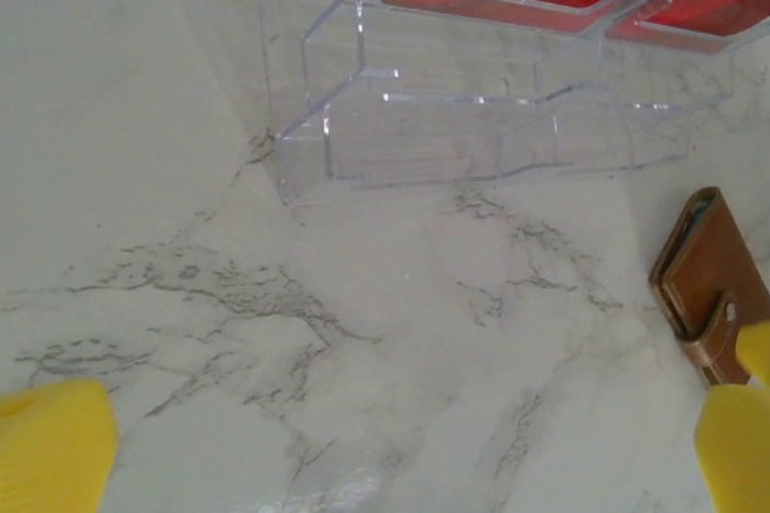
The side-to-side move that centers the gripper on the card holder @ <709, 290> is 16.7 cm to the right.
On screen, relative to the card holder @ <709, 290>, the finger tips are lower.
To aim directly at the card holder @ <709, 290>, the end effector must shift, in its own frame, down.
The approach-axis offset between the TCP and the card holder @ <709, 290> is 19.7 cm.
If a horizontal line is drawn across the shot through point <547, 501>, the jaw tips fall above it.
